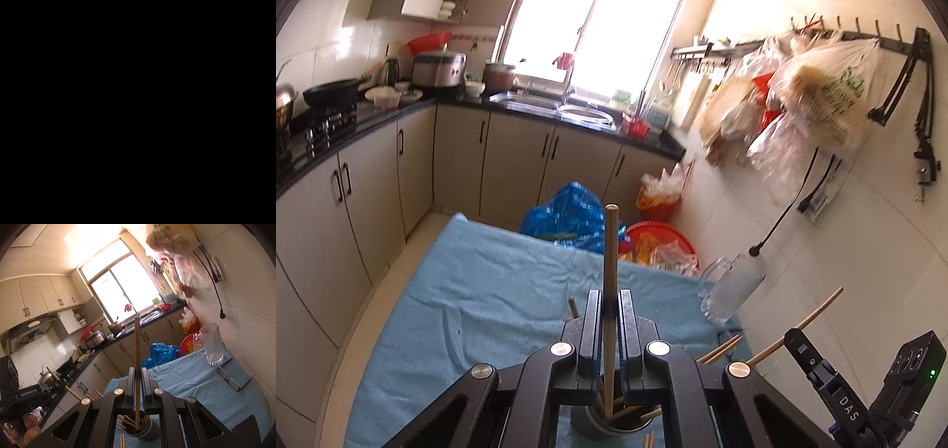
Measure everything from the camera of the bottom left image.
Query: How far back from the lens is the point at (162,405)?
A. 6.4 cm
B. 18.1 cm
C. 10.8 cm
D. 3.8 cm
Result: A
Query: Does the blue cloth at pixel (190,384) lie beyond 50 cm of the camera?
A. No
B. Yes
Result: A
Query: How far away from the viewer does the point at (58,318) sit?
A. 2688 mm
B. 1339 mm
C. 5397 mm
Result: B
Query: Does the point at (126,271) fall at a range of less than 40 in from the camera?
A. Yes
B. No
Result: B
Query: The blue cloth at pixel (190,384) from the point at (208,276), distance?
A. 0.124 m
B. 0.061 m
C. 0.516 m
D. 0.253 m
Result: C
